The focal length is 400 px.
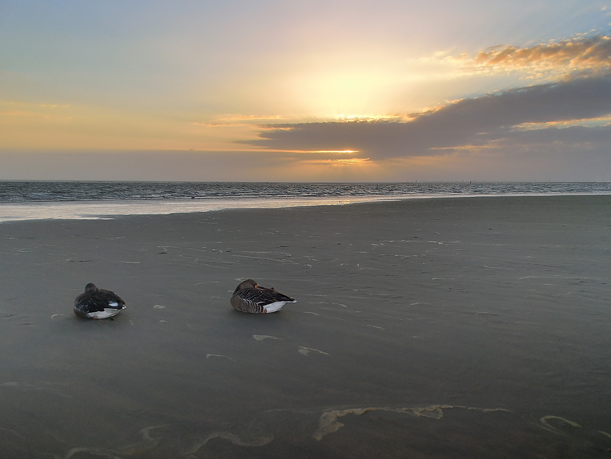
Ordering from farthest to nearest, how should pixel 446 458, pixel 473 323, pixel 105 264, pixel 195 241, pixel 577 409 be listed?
pixel 195 241, pixel 105 264, pixel 473 323, pixel 577 409, pixel 446 458

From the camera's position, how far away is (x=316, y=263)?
29.0 ft

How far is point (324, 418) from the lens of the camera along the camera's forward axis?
3.17m

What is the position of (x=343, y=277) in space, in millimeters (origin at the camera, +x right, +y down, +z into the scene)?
(714, 912, 7609)

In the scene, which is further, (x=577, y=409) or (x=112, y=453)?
(x=577, y=409)

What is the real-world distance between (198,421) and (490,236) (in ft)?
38.7

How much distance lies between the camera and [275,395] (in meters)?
3.49

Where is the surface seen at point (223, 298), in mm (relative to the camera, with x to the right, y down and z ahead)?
(-1301, 1097, 6336)

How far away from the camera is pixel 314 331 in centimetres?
499

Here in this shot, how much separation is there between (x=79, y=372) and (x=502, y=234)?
12.8 m

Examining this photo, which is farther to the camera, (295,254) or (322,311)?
(295,254)

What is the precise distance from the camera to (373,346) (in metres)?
4.51

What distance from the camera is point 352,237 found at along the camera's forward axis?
41.5 feet

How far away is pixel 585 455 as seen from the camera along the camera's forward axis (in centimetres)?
276

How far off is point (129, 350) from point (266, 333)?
1.56 m

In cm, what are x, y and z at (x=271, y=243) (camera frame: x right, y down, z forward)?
(-98, 40, 1159)

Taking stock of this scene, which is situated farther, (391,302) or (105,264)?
(105,264)

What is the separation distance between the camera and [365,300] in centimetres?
623

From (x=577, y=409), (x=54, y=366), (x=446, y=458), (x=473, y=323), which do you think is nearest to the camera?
(x=446, y=458)

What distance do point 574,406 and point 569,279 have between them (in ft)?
15.4

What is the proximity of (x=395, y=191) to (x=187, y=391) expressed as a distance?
5854 centimetres

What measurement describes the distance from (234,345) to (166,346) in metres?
0.76

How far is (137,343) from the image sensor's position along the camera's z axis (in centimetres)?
462
